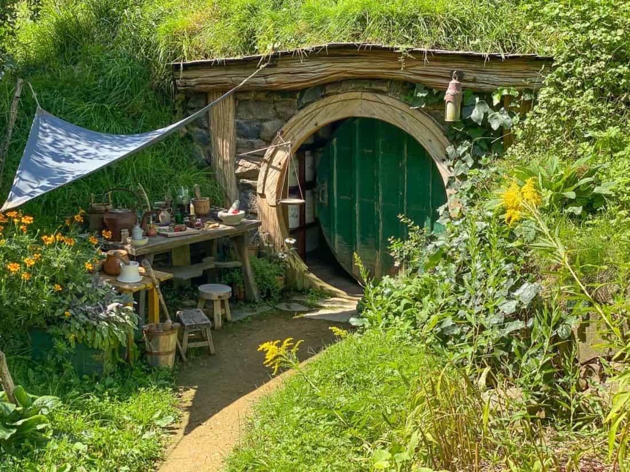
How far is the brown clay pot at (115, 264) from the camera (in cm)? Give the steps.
Edges: (115, 249), (115, 276)
Real size ~ 20.4 cm
Size in the image = 276 - 249 = 27 px
Focal length ~ 750 px
Depth = focal length * real size / size in the image = 750 * 20.4 / 27 = 566.7 cm
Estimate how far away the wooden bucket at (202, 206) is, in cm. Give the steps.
Edges: (201, 197), (201, 216)
Real size ~ 18.0 cm
Size in the image = 216 - 197 = 19 px
Depth = focal length * real size / size in the image = 750 * 18.0 / 19 = 710.5 cm
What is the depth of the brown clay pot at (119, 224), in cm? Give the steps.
Edges: (103, 222), (137, 222)
Real size ~ 28.2 cm
Size in the image = 137 - 103 = 34 px
Depth = focal length * real size / size in the image = 750 * 28.2 / 34 = 622.1 cm
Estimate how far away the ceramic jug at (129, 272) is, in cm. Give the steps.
Edges: (117, 277), (142, 277)
Real size ~ 18.4 cm
Size in the image = 142 - 117 = 25 px
Depth = focal length * real size / size in the image = 750 * 18.4 / 25 = 552.0 cm
